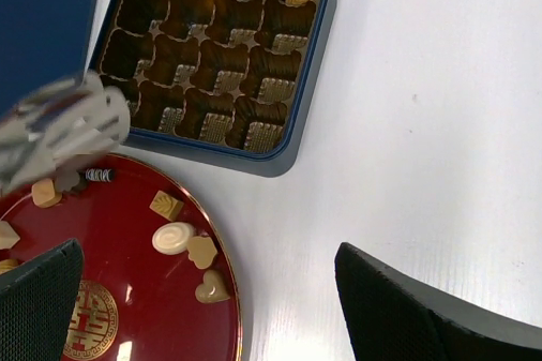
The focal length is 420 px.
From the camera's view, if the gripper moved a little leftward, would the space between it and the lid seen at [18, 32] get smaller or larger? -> smaller
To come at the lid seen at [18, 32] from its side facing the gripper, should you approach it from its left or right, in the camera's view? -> right
